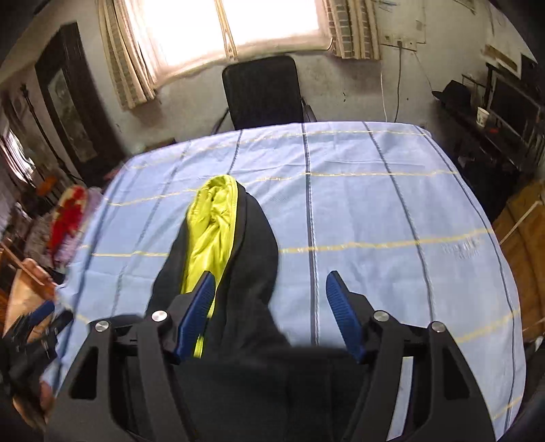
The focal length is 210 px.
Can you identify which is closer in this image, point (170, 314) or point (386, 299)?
point (170, 314)

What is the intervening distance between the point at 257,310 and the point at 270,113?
1.123 meters

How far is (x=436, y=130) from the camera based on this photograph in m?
0.990

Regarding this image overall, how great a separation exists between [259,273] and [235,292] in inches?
1.43

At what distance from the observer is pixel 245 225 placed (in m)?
0.277

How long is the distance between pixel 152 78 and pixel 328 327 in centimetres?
153.0

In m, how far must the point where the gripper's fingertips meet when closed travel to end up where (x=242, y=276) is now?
0.118

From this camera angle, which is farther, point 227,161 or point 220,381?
point 227,161

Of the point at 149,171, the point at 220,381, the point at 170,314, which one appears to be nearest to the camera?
the point at 170,314

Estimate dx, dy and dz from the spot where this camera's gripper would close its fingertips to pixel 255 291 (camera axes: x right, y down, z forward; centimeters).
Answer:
(-1.8, 4.1, 9.8)

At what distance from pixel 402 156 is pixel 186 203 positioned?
0.451 meters

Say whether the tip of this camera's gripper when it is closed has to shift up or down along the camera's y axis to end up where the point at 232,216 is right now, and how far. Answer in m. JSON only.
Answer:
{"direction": "up", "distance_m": 0.045}

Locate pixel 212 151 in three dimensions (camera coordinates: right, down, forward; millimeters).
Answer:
(-144, -179, 489)

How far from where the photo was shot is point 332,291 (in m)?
0.103

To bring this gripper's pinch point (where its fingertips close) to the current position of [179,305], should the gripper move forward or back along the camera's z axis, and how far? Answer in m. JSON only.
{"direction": "back", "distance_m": 0.048}

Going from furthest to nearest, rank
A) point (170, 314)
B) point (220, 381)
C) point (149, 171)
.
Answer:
point (149, 171) → point (220, 381) → point (170, 314)

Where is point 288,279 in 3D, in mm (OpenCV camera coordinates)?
(23, 71, 255)

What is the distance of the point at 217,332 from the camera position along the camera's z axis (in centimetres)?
20.7

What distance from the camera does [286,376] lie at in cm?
16.5

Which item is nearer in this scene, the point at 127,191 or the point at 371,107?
the point at 127,191

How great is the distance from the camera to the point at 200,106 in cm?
113.0

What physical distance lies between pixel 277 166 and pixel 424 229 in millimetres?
291

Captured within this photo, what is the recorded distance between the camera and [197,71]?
95.3 centimetres

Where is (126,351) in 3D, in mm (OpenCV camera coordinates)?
(-57, 52, 57)

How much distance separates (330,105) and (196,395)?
1.344 meters

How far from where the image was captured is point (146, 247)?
333 millimetres

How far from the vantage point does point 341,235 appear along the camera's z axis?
28.0cm
